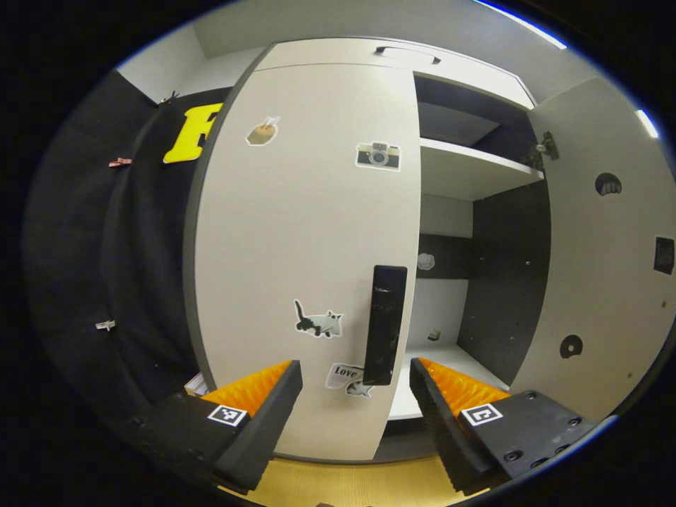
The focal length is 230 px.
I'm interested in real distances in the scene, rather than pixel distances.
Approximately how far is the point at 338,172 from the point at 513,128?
39.5 centimetres

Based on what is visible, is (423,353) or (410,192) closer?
(410,192)

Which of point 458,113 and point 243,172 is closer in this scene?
point 243,172

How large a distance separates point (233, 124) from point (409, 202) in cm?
25.3

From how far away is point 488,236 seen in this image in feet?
1.405

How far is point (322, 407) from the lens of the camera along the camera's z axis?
0.783 ft

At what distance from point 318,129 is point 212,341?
12.67 inches

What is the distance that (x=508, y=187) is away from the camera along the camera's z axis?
32.6cm

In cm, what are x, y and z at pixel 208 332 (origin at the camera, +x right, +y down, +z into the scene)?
(-16.6, 11.0, 23.4)

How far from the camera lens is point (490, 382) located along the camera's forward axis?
0.299 meters

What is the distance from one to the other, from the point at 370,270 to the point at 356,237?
41 millimetres

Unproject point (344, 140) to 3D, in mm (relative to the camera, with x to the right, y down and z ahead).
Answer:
(5, -146, 227)

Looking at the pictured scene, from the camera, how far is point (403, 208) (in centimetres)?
22.7

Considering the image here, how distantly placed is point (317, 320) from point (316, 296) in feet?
0.102

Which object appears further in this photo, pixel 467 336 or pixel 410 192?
pixel 467 336

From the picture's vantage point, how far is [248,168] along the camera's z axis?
0.228m

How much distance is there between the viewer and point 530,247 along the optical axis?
0.928 feet

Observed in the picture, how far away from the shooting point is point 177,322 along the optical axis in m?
0.634

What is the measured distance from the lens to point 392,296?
0.186 meters

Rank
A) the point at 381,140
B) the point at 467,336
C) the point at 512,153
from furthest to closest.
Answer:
the point at 467,336 → the point at 512,153 → the point at 381,140

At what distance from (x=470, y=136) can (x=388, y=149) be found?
35.4 centimetres

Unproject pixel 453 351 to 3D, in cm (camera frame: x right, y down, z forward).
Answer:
(29.2, 28.7, 47.5)

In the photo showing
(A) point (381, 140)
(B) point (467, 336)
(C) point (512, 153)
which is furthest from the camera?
(B) point (467, 336)
